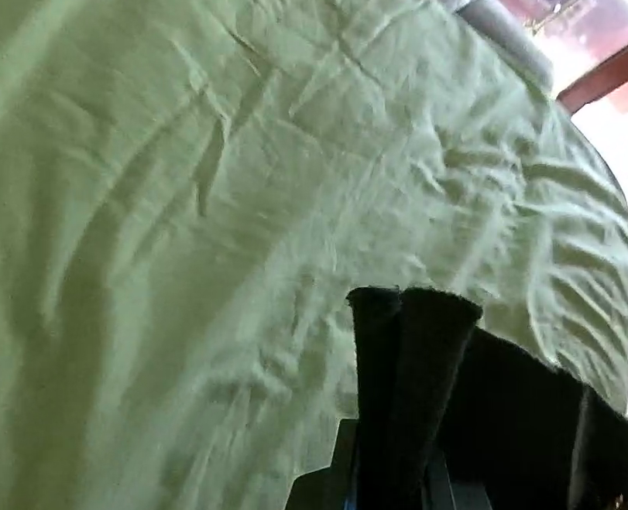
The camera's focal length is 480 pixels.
**Distance from camera: which is greater, the spot at (68,219) or the spot at (84,484)?**
The spot at (68,219)

**What's the z-distance of the spot at (138,325) from the camera?**
197mm

**At what distance from the camera does the spot at (228,293) appear?**
224mm

**Estimate the distance that separates the spot at (84,484) and the spot at (430,124).**
330mm

**The spot at (30,352) vs the spot at (430,124): is the first one nearer the camera? Yes or no?**
Yes

**Could you estimate how far the spot at (499,159) is from the camera?**
389mm

**Measure the straight-line distance from the spot at (138,325) to the spot at (68,219).**
61mm

